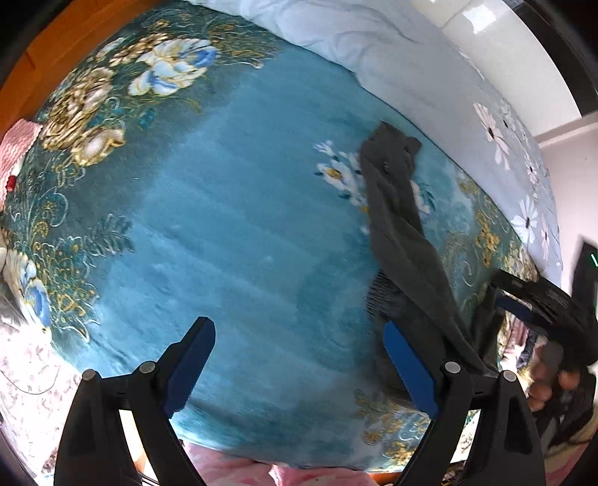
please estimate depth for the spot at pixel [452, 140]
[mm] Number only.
383

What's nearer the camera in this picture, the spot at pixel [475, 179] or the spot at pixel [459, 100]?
spot at pixel [459, 100]

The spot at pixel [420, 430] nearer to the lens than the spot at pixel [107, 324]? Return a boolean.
false

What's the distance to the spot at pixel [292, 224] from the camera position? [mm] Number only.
307

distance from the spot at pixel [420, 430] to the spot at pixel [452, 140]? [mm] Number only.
639

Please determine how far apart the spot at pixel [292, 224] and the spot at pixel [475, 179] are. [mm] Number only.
480

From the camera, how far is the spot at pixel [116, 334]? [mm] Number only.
229

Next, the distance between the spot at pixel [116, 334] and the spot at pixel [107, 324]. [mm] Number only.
20

